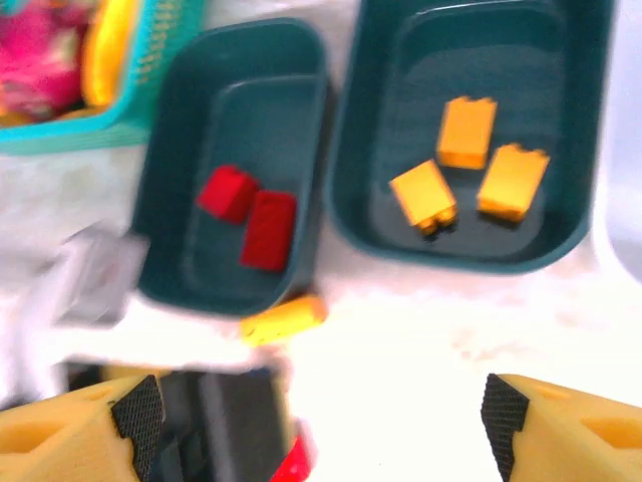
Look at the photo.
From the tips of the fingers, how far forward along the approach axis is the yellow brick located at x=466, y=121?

8.7 inches along the approach axis.

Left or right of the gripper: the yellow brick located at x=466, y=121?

I'd say right.

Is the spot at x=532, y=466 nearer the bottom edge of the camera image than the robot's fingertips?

Yes.

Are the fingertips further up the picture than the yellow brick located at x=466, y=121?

No.

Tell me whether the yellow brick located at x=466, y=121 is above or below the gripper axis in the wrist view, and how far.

Around 1.2 inches up, I think.

